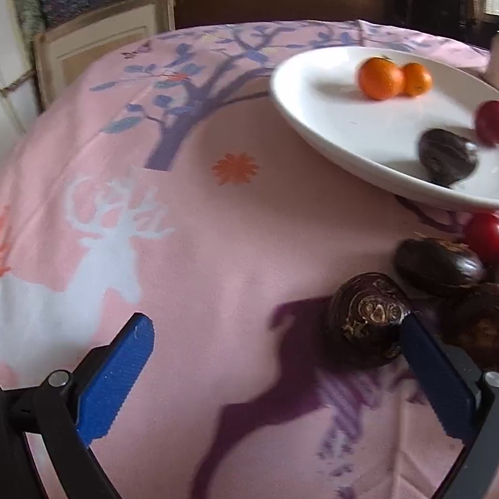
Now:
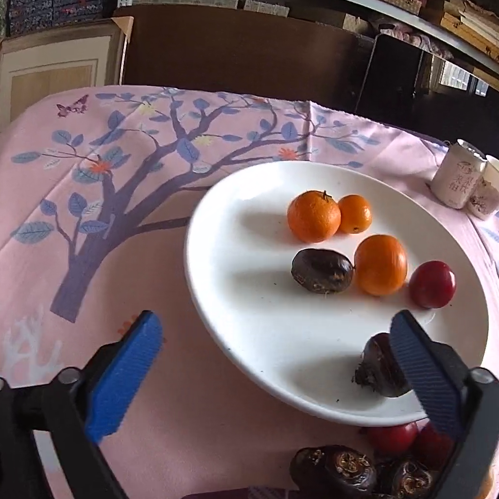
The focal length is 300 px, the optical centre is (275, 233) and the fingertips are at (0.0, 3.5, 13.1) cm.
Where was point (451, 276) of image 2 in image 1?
out of view
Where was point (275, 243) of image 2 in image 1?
[348, 100]
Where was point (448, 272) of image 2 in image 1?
out of view
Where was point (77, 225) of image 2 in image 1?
[165, 111]
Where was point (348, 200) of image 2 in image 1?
[408, 68]
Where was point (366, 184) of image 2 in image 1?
[422, 62]
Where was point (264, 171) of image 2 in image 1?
[330, 51]
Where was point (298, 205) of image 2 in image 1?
[364, 66]
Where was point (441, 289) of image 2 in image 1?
out of view
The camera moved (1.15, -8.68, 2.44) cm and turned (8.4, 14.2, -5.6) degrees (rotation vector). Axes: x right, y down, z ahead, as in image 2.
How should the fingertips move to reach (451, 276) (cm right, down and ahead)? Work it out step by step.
Match in image 1: out of view, so can't triangulate
Estimated depth: about 21.4 cm
Right of the camera: about 14.5 cm
Down from the camera: about 3.5 cm
Offset = (right, down, depth) - fingertips = (14.5, 3.5, 21.4) - (0.0, 3.5, 13.1) = (14.5, 0.0, 8.3) cm
Between the fingers? no
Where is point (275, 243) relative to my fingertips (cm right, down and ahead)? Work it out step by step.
Match in image 1: (348, 100)
Lens distortion: too large to triangulate
Estimated depth: about 24.7 cm
Right of the camera = (x - centre x) * depth / focal length = (275 - 275) * 24.7 / 300 = 0.0 cm
Down from the camera = (y - centre y) * depth / focal length = (243 - 233) * 24.7 / 300 = 0.8 cm
Offset = (right, down, depth) - fingertips = (0.0, 0.8, 24.7) - (0.0, 3.5, 13.1) = (0.0, -2.7, 11.6) cm
Between the fingers? no
